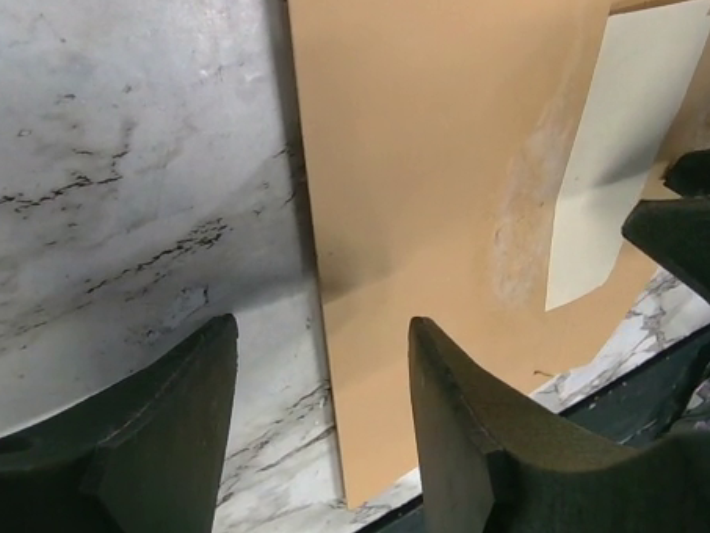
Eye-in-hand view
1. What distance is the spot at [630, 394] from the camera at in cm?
34.8
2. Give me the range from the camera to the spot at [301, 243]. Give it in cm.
15.0
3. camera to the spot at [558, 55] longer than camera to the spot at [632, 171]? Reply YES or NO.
NO
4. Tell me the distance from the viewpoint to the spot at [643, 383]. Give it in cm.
34.9
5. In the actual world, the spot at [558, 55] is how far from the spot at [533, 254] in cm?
6.9
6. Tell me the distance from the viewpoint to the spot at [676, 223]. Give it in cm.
17.0
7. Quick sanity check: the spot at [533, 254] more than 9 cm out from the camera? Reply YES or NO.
YES
